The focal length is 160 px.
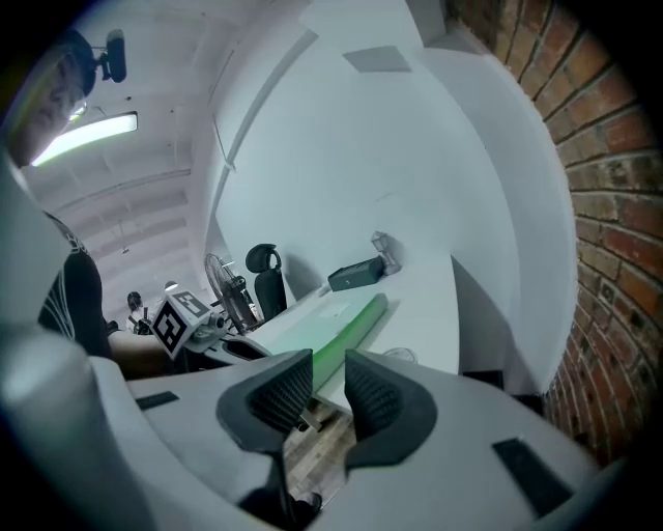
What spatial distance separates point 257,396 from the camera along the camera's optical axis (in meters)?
0.055

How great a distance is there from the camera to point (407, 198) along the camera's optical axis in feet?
1.737

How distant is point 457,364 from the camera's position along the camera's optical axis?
151 millimetres

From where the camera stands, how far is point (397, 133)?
0.446 m

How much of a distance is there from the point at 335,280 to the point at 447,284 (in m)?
0.472

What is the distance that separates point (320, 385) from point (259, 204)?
1231 mm

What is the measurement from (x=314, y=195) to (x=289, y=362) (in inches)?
32.39

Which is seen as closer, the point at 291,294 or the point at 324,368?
the point at 324,368

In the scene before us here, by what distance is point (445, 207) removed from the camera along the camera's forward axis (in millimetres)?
459

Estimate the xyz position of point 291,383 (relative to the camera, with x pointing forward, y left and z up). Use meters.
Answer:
(0.080, 0.024, -0.068)

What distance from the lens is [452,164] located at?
0.387 meters

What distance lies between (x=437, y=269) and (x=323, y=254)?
59.1cm

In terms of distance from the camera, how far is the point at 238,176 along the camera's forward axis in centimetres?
114.2

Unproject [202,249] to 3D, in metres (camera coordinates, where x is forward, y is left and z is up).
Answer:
(2.715, 2.707, 0.422)

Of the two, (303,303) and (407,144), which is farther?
(303,303)

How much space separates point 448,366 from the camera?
15.6 centimetres

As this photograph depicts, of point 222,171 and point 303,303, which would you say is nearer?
point 303,303

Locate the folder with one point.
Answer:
(348, 323)
